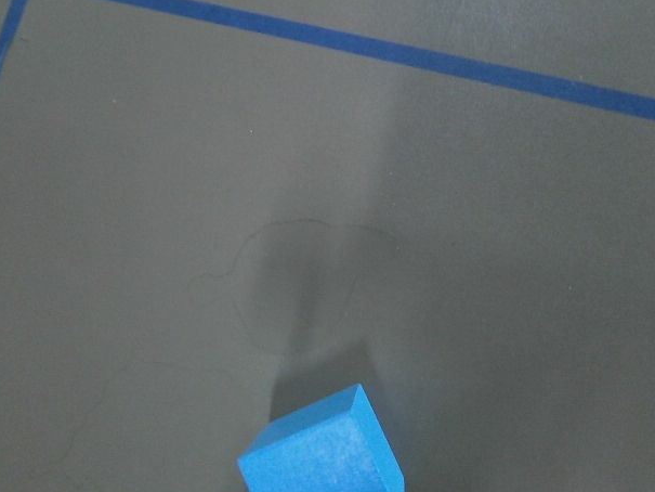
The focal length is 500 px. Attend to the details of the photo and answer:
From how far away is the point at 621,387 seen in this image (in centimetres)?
23.2

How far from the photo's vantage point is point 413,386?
244mm

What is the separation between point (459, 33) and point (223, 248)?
16.4 cm

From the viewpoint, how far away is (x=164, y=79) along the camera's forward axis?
0.273 m

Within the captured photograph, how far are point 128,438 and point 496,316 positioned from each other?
198 mm

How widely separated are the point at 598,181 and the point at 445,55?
9.7 cm

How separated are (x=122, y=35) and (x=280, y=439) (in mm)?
232

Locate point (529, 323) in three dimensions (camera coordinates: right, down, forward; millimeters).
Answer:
(96, 37, 239)

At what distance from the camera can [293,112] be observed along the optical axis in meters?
0.262

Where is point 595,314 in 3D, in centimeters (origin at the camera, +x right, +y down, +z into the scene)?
(12.6, 3.2, 23.5)

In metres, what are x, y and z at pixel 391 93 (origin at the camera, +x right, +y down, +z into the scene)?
(0.033, -0.078, 0.255)

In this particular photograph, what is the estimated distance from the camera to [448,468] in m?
0.240

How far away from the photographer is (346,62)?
0.260 m

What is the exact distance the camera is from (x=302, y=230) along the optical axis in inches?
10.11

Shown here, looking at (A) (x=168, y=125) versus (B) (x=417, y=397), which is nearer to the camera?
(B) (x=417, y=397)

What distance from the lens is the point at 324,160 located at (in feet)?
0.845

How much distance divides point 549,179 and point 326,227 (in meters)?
0.111

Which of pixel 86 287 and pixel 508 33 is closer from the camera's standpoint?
pixel 508 33

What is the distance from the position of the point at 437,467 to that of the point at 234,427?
10.2 cm

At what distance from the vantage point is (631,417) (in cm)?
23.0

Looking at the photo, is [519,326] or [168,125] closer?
[519,326]
